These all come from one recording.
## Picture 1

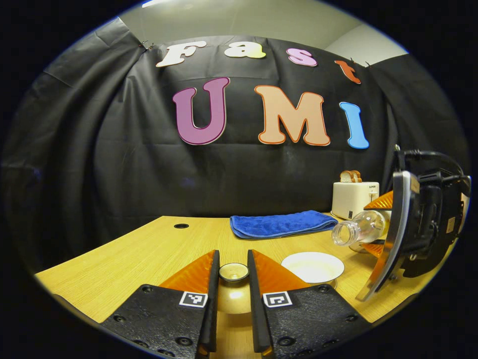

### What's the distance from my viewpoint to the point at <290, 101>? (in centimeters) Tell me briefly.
The point at <290, 101> sits about 60.8 cm away.

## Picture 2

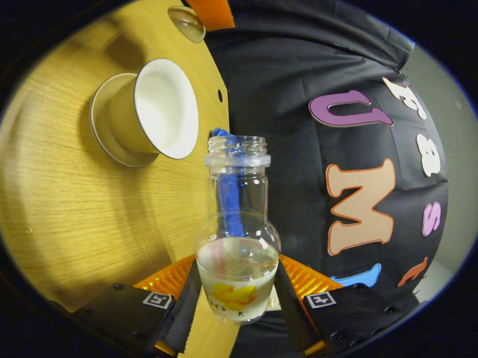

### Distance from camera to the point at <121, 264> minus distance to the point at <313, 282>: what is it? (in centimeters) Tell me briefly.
I'd say 2.3 cm.

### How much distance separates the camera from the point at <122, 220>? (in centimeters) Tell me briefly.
That's 12.4 cm.

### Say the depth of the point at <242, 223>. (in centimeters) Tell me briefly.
That's 9.8 cm.

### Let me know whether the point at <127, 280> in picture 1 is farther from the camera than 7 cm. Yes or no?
Yes

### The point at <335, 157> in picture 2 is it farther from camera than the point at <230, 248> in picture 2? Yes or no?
Yes

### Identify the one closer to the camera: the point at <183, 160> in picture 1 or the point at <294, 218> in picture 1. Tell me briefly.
That's the point at <294, 218> in picture 1.

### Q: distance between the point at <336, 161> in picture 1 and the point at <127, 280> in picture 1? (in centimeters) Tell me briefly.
About 81.1 cm.

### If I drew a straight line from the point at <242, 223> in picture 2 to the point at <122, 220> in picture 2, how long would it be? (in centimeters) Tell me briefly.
I get 11.8 cm.

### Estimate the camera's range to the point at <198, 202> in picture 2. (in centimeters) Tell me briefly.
About 30.0 cm.

